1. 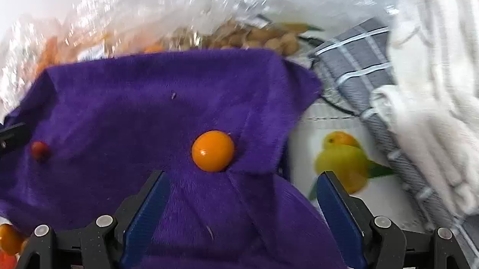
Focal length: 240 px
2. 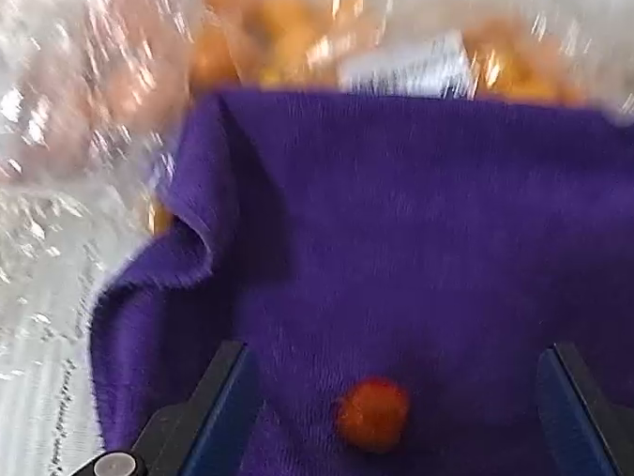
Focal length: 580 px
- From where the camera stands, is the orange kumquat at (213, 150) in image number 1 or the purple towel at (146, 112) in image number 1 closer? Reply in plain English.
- Looks like the orange kumquat.
